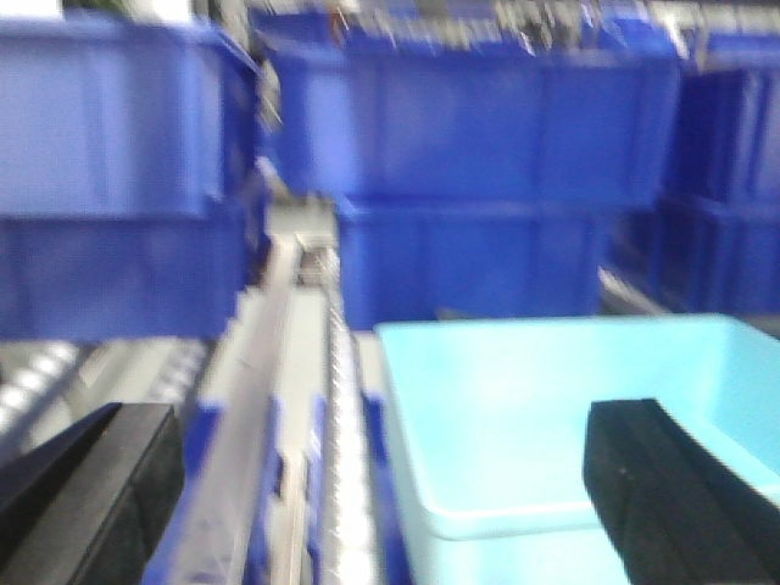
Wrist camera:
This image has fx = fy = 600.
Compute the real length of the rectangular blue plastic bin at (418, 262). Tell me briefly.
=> close to 12.2 inches
